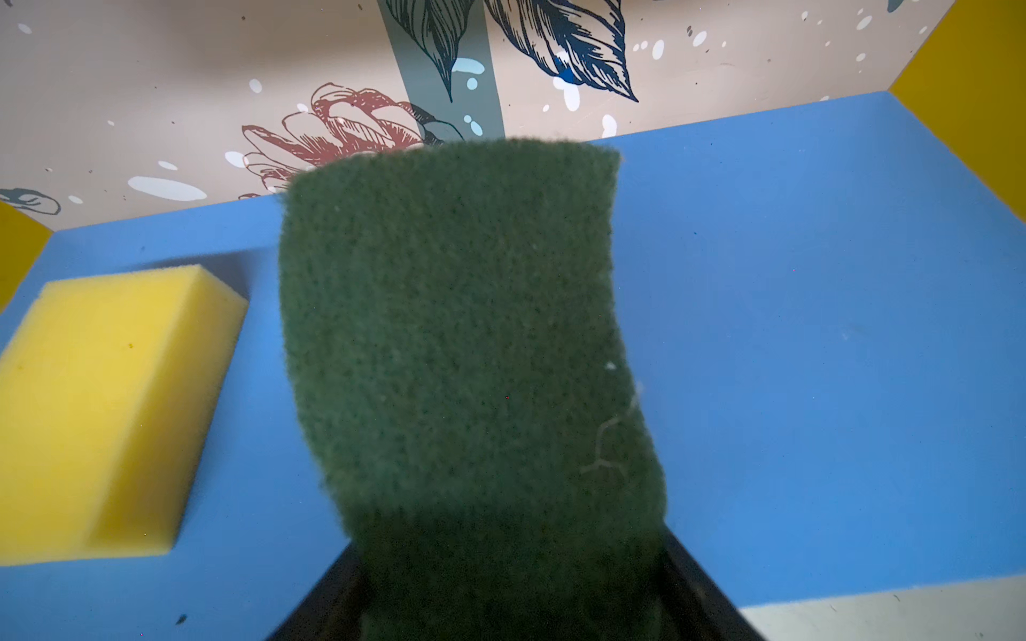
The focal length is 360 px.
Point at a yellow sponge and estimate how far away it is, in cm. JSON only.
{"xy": [115, 357], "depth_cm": 13.6}
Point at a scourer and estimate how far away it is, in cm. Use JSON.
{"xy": [425, 412], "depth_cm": 6.8}
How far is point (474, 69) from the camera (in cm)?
33.6
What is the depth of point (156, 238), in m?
0.206
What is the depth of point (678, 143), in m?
0.195
